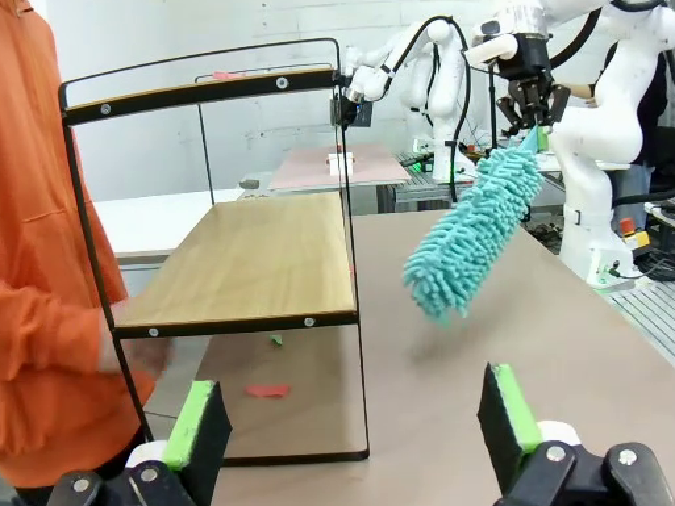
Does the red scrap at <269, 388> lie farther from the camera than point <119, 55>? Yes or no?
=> no
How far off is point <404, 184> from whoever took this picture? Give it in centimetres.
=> 203.0 cm
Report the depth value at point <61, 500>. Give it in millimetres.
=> 81 mm
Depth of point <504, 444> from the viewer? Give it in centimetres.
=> 10.9 cm
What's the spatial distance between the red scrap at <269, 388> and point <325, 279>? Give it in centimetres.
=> 19.3 cm
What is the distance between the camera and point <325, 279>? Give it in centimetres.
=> 42.1 cm
